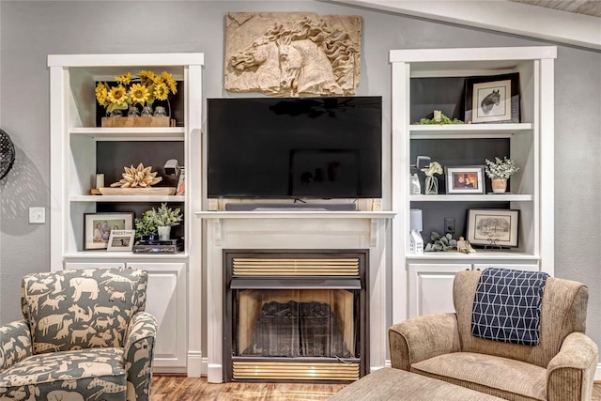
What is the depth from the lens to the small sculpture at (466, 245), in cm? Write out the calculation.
Edges: (458, 239), (475, 253)
Physical size across the view: about 15.2 cm
Size in pixels = sqrt((475 - 458)^2 + (253 - 239)^2) = 22 px
Focal length: about 450 px
Distance = focal length * physical size / size in pixels = 450 * 15.2 / 22 = 310.9 cm
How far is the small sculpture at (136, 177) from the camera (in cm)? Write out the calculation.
Edges: (114, 182), (159, 182)
Physical size across the view: about 33.0 cm
Size in pixels = 159 - 114 = 45 px
Distance = focal length * physical size / size in pixels = 450 * 33.0 / 45 = 330.0 cm
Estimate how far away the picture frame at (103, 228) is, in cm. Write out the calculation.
Edges: (83, 228), (133, 228)
Physical size across the view: about 37.4 cm
Size in pixels = 133 - 83 = 50 px
Distance = focal length * physical size / size in pixels = 450 * 37.4 / 50 = 336.6 cm
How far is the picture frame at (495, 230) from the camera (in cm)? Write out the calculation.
Edges: (466, 228), (518, 228)
Physical size across the view: about 37.8 cm
Size in pixels = 518 - 466 = 52 px
Distance = focal length * physical size / size in pixels = 450 * 37.8 / 52 = 327.1 cm
